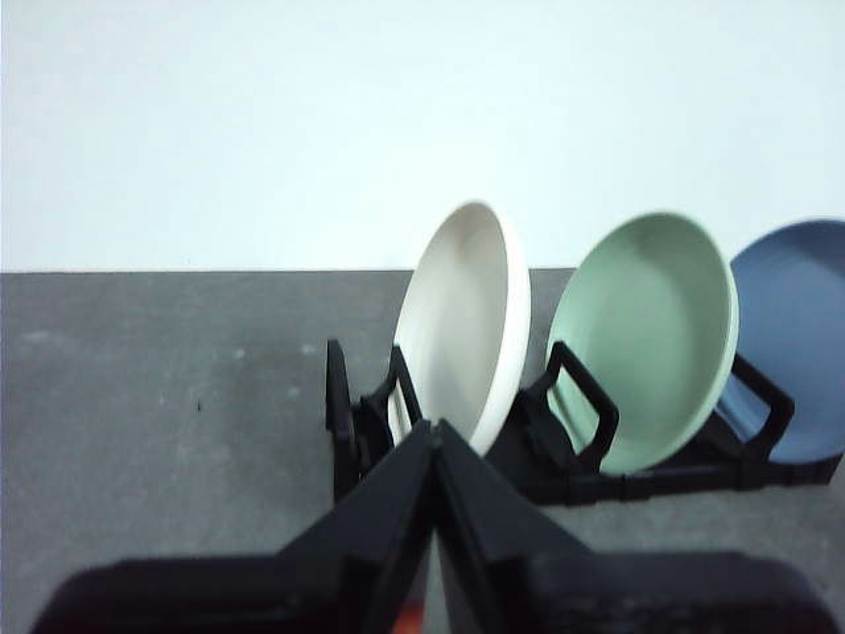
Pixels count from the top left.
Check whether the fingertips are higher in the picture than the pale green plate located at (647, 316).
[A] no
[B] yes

[A]

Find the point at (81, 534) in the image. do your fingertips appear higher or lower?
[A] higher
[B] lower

[A]

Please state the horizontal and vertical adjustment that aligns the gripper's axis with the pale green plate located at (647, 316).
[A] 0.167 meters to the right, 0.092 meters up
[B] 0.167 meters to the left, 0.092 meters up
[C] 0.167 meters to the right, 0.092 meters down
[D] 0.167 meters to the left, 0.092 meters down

[C]

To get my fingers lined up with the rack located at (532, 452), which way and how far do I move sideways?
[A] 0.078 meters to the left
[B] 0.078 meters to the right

[B]

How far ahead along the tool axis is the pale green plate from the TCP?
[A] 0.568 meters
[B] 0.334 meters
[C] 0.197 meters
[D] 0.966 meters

[B]

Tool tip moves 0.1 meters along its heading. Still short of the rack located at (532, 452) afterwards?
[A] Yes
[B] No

[A]

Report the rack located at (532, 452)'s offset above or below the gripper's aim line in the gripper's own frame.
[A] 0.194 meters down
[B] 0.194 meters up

[A]

